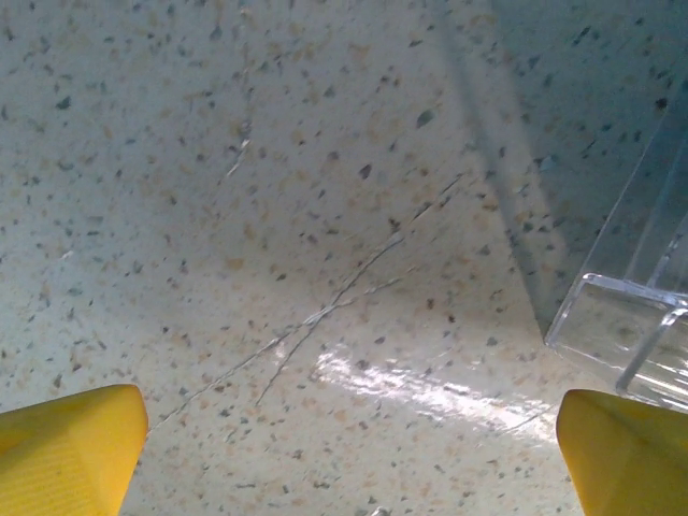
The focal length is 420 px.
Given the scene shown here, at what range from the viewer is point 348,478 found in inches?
5.06

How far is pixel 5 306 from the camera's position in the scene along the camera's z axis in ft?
0.404

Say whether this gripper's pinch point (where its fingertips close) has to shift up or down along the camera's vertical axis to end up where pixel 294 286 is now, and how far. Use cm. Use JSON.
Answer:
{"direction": "up", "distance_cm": 2.6}

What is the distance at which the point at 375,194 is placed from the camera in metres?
0.106

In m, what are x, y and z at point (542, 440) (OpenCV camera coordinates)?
(0.057, 0.053, 0.120)

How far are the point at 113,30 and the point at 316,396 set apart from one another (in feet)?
0.360

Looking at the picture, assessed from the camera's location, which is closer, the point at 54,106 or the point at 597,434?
the point at 597,434

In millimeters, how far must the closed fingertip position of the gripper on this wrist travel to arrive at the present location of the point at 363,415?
32

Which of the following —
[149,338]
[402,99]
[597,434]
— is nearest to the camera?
[597,434]

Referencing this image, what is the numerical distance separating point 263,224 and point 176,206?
2.4 cm

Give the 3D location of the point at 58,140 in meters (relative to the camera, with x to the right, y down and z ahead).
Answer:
(-0.075, -0.031, 0.109)

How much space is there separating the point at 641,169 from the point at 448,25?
0.057 metres

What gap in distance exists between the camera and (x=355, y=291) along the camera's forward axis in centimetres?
11.3

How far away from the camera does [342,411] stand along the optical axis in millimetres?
123

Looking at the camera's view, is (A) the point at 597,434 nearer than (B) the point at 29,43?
Yes

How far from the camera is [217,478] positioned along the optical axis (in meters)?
0.133

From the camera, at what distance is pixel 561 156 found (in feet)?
0.330

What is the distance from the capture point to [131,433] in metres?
0.090

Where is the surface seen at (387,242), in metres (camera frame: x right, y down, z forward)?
(0.011, -0.004, 0.109)

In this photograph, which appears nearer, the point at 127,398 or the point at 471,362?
the point at 127,398

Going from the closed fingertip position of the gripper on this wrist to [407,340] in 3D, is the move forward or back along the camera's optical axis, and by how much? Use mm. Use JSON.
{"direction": "forward", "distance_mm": 22}

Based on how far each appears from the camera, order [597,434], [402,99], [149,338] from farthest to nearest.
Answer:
1. [149,338]
2. [402,99]
3. [597,434]

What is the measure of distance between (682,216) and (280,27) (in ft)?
0.354

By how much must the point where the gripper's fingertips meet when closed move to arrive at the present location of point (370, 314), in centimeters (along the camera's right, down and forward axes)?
(0.6, -1.9, 2.1)

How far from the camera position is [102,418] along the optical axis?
0.261 ft

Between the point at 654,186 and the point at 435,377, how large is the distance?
0.073 m

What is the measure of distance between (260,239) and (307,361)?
37mm
